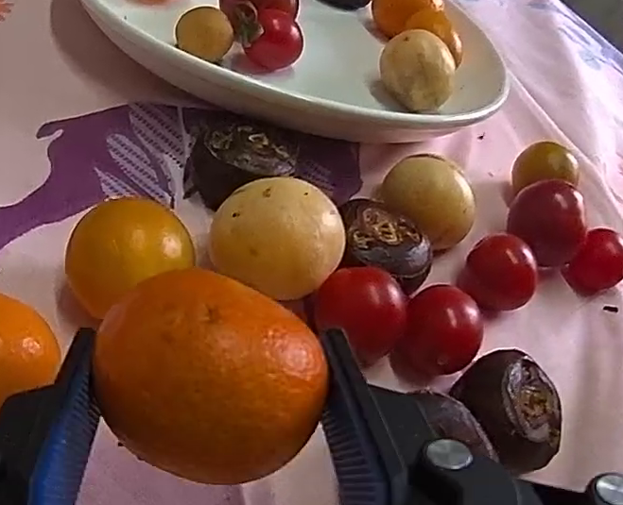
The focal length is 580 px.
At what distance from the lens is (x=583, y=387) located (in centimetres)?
21.5

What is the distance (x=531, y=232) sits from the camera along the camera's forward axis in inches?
9.61

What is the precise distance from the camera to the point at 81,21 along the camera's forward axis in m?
0.27

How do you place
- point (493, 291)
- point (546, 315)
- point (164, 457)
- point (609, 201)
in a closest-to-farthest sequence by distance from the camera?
point (164, 457) → point (493, 291) → point (546, 315) → point (609, 201)

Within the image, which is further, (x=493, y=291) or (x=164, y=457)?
(x=493, y=291)

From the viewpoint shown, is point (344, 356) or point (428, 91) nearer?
point (344, 356)

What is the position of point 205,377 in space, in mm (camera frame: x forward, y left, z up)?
(97, 18, -22)

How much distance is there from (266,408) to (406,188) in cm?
14.5

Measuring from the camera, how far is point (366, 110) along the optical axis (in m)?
0.22

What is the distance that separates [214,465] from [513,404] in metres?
0.11

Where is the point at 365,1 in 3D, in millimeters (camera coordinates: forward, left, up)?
(366, -41, 167)

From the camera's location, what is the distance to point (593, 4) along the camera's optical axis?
5.060ft

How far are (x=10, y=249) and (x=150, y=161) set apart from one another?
7.0 centimetres

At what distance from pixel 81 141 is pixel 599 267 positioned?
23.6cm

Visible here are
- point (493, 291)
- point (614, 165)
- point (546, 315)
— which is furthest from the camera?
point (614, 165)

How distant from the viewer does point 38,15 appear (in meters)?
0.26

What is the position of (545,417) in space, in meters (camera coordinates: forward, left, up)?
(0.174, -0.077, -0.054)

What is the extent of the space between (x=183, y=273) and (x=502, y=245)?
14.8 cm

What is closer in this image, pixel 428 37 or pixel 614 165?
pixel 428 37

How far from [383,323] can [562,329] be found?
0.343 feet

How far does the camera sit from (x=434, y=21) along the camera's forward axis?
314 millimetres

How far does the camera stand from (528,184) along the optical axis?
0.906ft

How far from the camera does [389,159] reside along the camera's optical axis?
271 millimetres
